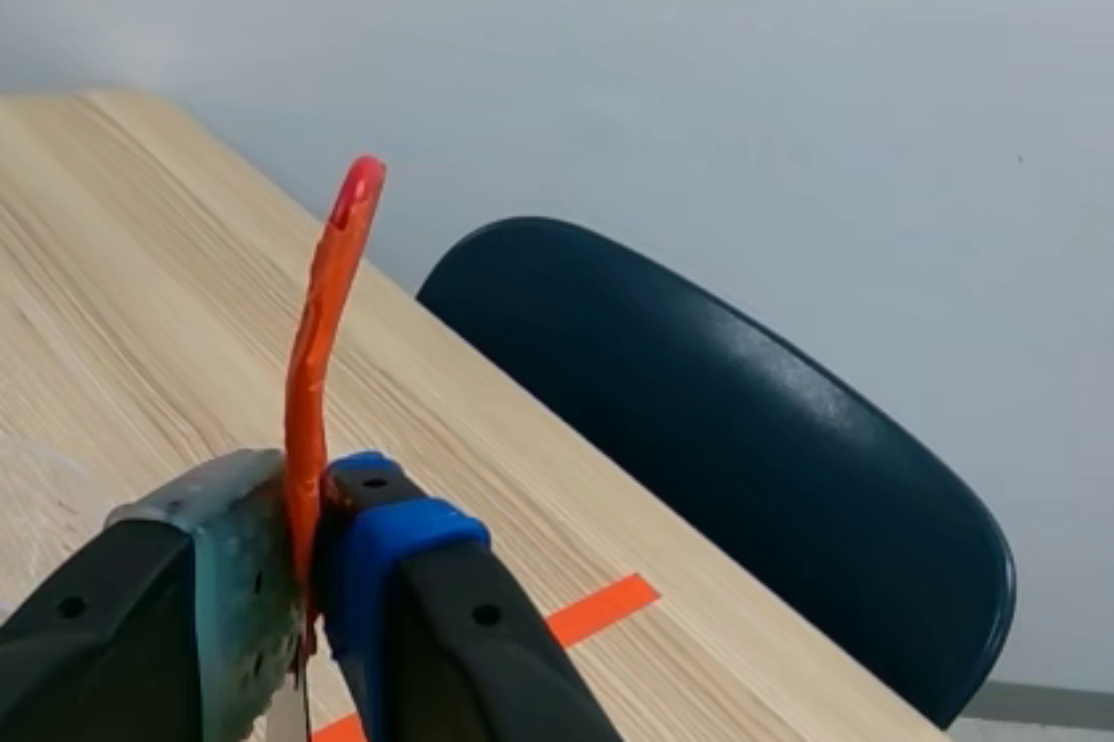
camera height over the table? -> 36.6 centimetres
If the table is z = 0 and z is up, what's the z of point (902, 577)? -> 2.8 centimetres
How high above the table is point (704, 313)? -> 6.8 centimetres
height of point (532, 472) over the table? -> 0.0 centimetres
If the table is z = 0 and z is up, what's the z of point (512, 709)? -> 30.7 centimetres
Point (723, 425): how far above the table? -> 2.9 centimetres
